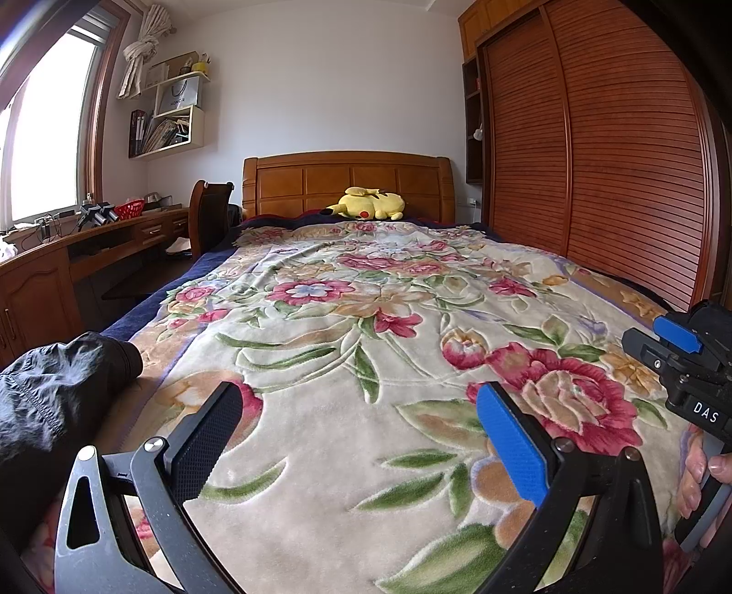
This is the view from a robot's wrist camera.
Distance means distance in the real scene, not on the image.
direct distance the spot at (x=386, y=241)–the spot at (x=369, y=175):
656 mm
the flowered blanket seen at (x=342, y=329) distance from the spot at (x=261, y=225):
1217 mm
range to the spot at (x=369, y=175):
1695 mm
